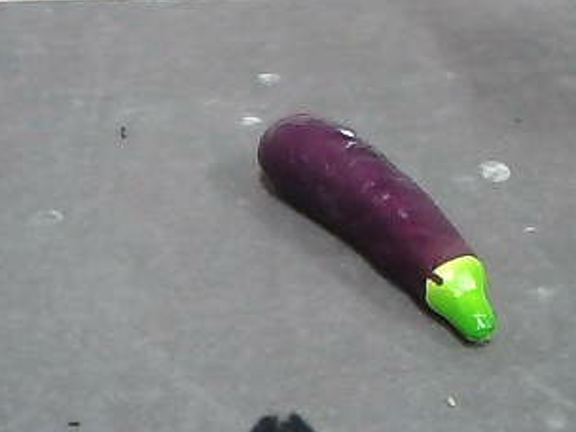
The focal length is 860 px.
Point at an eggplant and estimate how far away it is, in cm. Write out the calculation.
Location: (378, 216)
Edges: (362, 255), (417, 183)
Size in the image = sqrt((417 - 362)**2 + (255 - 183)**2) = 91 px
True size ~ 4.0 cm
Distance = focal length * true size / size in the image = 860 * 4.0 / 91 = 37.8 cm
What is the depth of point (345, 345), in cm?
33.8
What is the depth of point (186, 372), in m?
0.326
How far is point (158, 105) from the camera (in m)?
0.540
